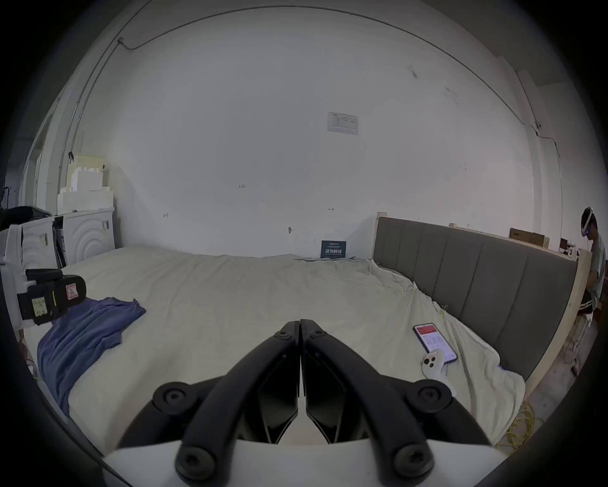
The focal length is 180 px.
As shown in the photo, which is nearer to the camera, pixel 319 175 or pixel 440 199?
pixel 319 175

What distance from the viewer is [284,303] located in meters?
0.578

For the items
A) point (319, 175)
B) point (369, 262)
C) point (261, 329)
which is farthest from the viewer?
point (319, 175)

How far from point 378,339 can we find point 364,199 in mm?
992

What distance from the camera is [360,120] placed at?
107.7 centimetres

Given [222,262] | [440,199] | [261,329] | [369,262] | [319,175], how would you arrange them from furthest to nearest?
[440,199], [319,175], [369,262], [222,262], [261,329]

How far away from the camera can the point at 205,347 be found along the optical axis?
0.343 metres

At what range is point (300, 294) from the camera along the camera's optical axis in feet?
2.134

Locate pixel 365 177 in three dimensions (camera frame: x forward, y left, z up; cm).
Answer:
(116.4, -42.6, 46.7)

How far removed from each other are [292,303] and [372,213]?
3.018 feet

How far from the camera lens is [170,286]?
1.913ft

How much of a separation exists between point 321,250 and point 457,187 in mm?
1415

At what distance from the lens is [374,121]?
3.550ft

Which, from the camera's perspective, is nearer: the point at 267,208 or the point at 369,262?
the point at 369,262

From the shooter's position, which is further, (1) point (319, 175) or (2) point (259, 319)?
(1) point (319, 175)

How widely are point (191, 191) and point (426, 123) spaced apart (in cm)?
197.5

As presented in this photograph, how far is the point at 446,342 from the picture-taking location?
1.149 ft

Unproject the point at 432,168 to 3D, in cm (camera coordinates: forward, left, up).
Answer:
(117.5, -107.0, 62.8)

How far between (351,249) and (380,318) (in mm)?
790

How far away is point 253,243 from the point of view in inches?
47.13

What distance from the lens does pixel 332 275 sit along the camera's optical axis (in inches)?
33.68

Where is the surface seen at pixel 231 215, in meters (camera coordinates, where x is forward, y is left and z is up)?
(1.152, 0.495, 0.192)

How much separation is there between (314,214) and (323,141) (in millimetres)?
511
